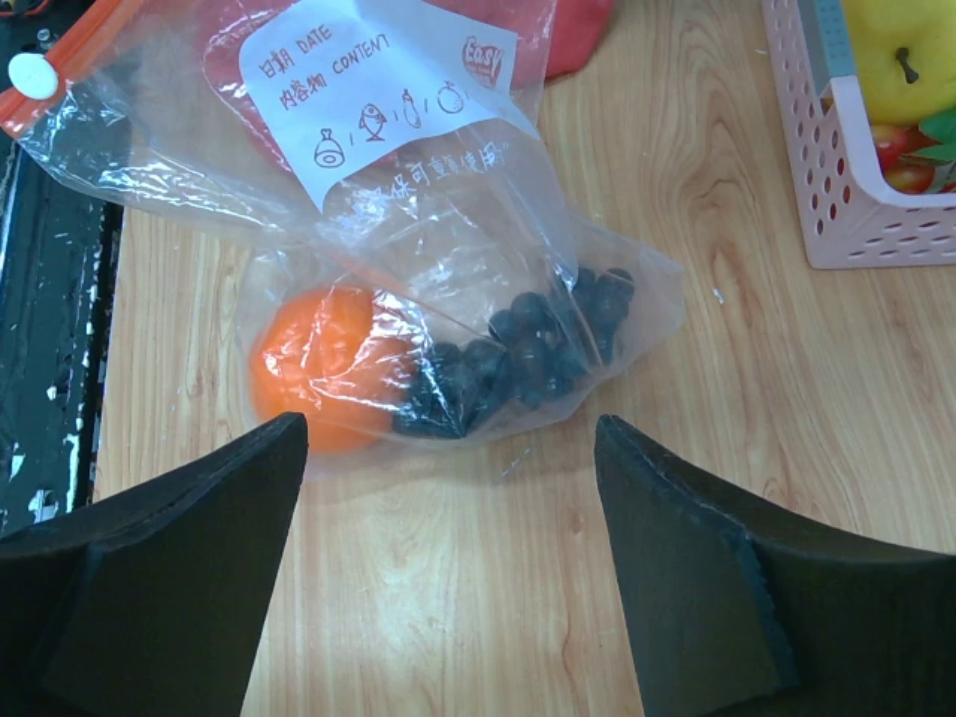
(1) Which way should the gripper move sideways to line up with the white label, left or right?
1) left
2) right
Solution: 1
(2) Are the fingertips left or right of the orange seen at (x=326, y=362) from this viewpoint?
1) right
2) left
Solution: 1
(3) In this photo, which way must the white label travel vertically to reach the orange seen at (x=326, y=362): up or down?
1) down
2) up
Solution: 1
